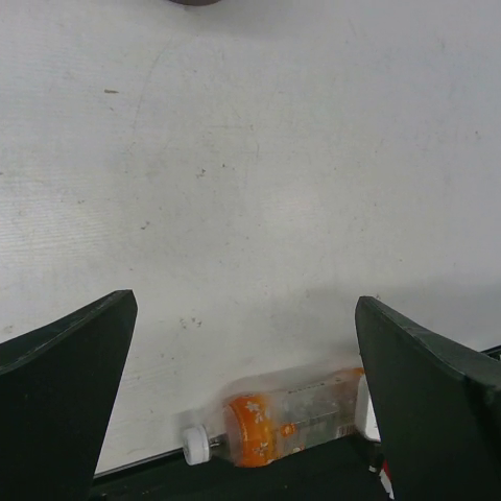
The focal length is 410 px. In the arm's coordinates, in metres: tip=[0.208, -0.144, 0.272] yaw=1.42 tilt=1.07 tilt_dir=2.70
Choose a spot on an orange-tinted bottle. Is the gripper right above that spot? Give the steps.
Orange-tinted bottle: pixel (258, 428)
Spot straight below the gripper: (127, 300)
Offset right in the image ≈ 0.110 m
Offset up in the image ≈ -0.114 m
Image right, in the arm's axes = (cos(yaw), sin(yaw)) = (cos(1.42), sin(1.42)) = (0.150, 0.989)
Image up, in the arm's axes = (-sin(yaw), cos(yaw)) = (-0.989, 0.150)
Move = offset right · image right + offset up · image up = 0.110 · (0.150, 0.989) + (-0.114) · (-0.989, 0.150) = (0.129, 0.092) m
Goal = tip + move = (0.208, -0.144) + (0.129, 0.092) = (0.337, -0.052) m
Distance to move = √(0.129² + 0.092²) = 0.158 m
Lined up (within 0.02 m)? 0.158 ≥ 0.02, so no
